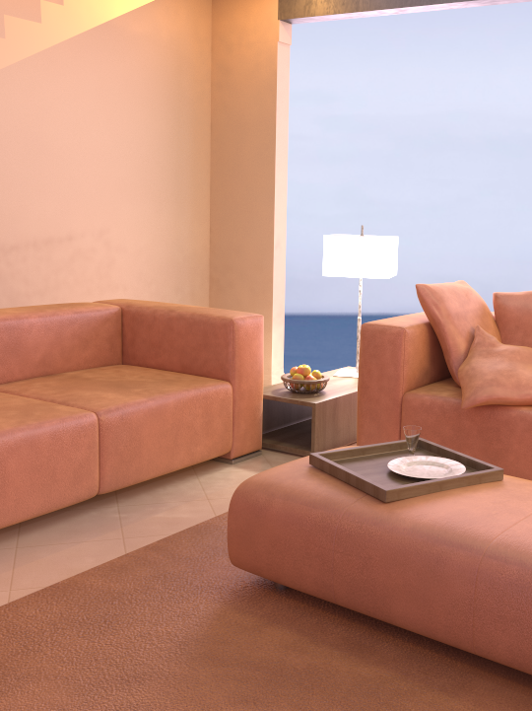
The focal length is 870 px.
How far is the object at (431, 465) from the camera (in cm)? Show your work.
Endpoints: (387, 466), (465, 466)
True span ≈ 23.8 cm
Span in pixels = 465 − 387 = 78 px
Distance = focal length × true span / span in pixels = 870 × 23.8 / 78 = 265.5 cm
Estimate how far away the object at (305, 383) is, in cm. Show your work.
Endpoints: (280, 378), (328, 381)
True span ≈ 23.4 cm
Span in pixels = √((328 − 280)² + (381 − 378)²) = 48 px
Distance = focal length × true span / span in pixels = 870 × 23.4 / 48 = 424.1 cm
